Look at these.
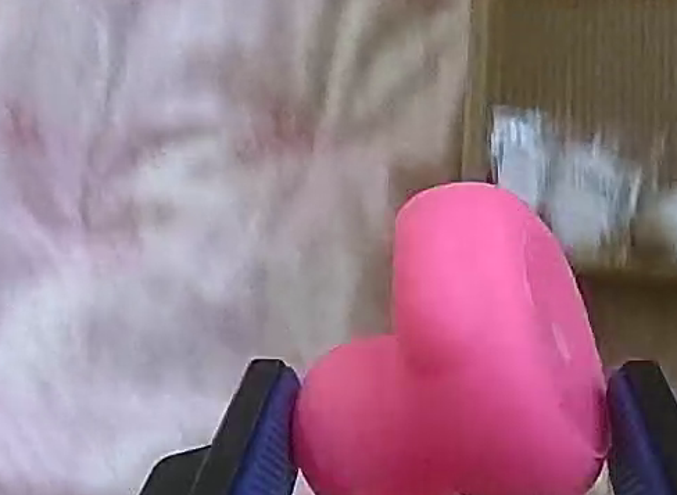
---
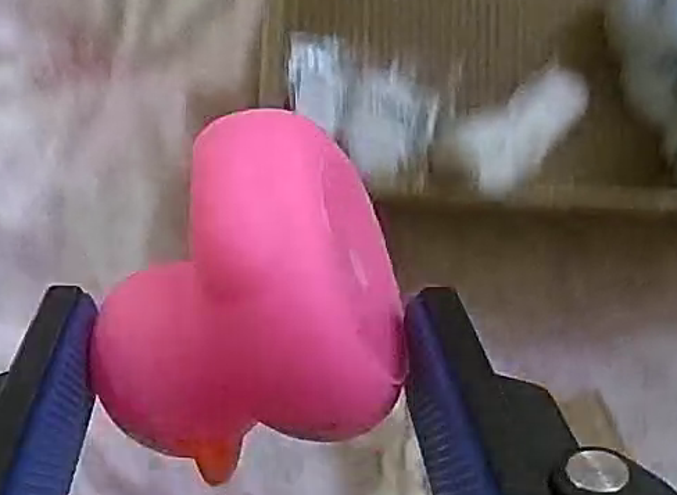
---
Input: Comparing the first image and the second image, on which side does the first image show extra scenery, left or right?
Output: Left.
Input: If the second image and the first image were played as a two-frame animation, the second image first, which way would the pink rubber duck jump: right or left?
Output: Right.
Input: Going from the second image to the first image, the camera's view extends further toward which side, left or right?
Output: Left.
